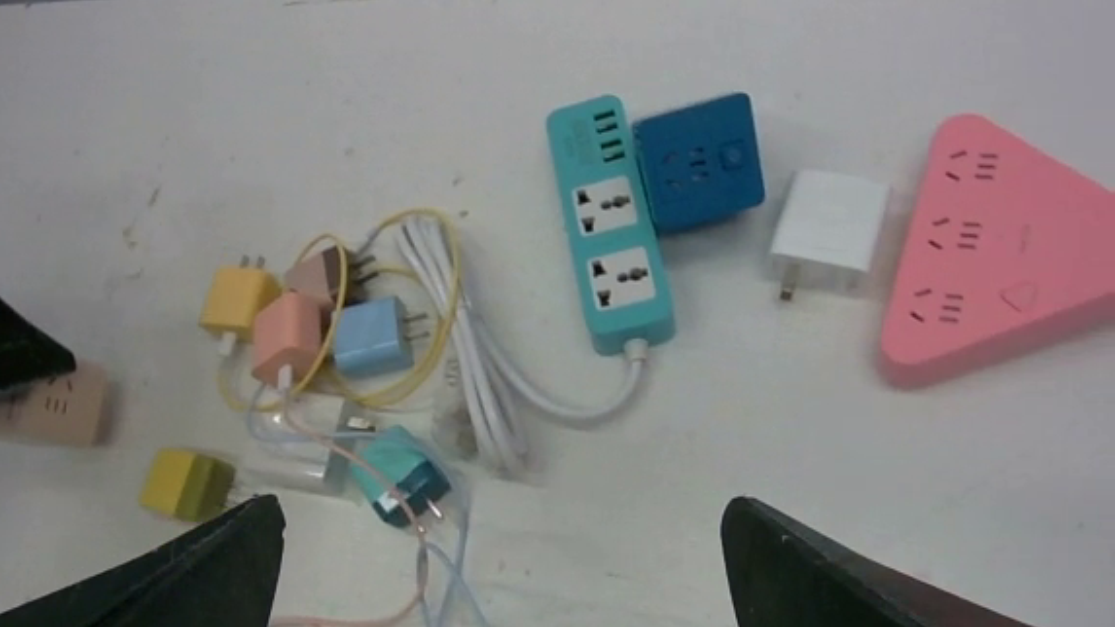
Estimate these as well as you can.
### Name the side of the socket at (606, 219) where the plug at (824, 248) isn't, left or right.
Left

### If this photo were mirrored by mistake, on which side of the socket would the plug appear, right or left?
Left

